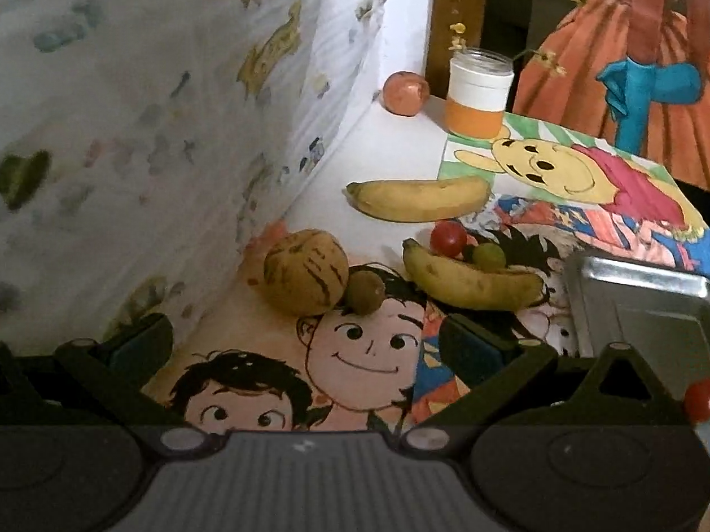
Question: Please tell me whether the orange-red fruit located at (406, 93) or the small brown fruit located at (365, 291) is farther from the camera.
Answer: the orange-red fruit

Question: Please tell me whether the jar or the round yellow-brown striped fruit located at (306, 280) is farther from the camera.
Answer: the jar

Question: Please tell me whether the patterned white sheet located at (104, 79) or the orange dress is farther from the camera.
Answer: the orange dress

Question: how wide would u say the orange-red fruit located at (406, 93) is
Answer in centimetres. A rough figure will do. Don't use digits.
Answer: six centimetres

Question: How wide is the round yellow-brown striped fruit located at (306, 280) where the fingers would close on it? Answer in centimetres. A rough figure will do. Don't use digits.
Answer: five centimetres

